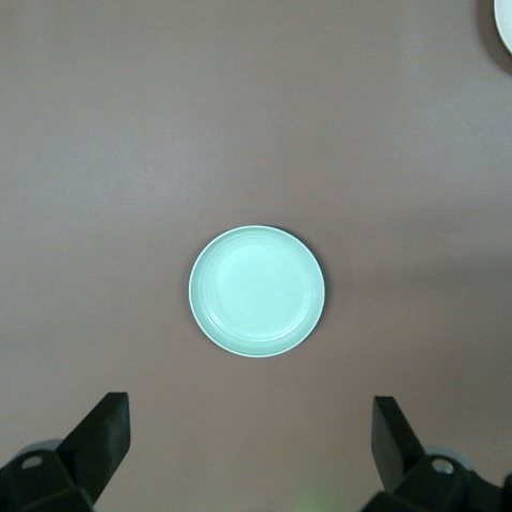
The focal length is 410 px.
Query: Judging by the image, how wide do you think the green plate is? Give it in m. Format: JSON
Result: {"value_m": 0.199}
